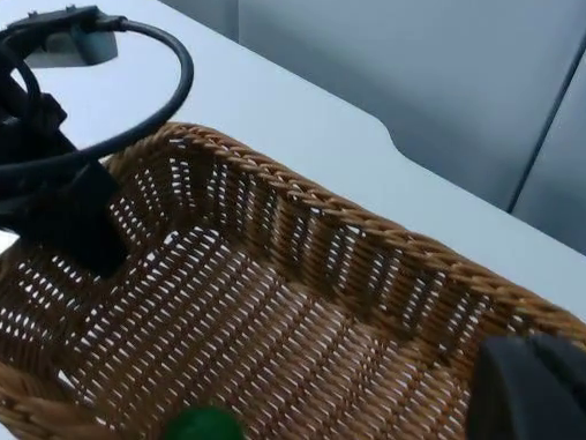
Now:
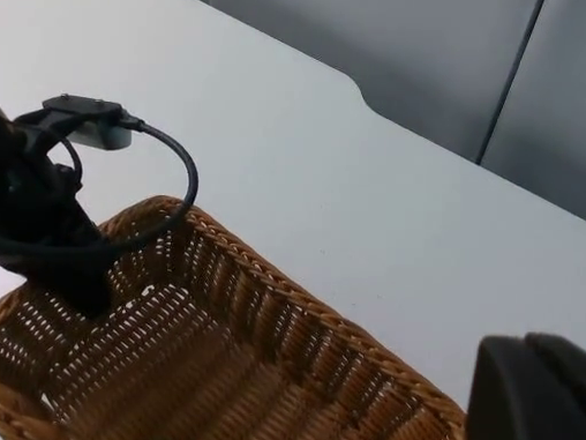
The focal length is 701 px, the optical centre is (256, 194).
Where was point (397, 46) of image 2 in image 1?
[428, 91]
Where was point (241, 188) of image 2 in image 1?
hidden
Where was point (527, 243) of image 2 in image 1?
[561, 299]
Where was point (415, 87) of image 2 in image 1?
[446, 133]
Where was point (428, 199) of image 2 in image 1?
[457, 249]
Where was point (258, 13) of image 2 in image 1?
[287, 53]
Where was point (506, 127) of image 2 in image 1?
[540, 178]
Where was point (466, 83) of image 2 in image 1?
[499, 131]
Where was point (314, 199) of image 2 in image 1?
hidden
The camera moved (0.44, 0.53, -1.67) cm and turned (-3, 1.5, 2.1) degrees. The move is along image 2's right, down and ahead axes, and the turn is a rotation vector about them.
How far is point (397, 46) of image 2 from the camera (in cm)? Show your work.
In image 1: (428, 91)
Lens distortion: small
With the camera's turn undone = (428, 91) rotated by (3, -1.5, -2.1) degrees = (406, 48)
Parallax in x = 406 - 397 = 9 px, too small to triangulate
Estimated depth ≈ 71.4 cm
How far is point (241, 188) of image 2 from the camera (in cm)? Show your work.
In image 1: hidden, so can't triangulate
Estimated depth ≈ 66.5 cm
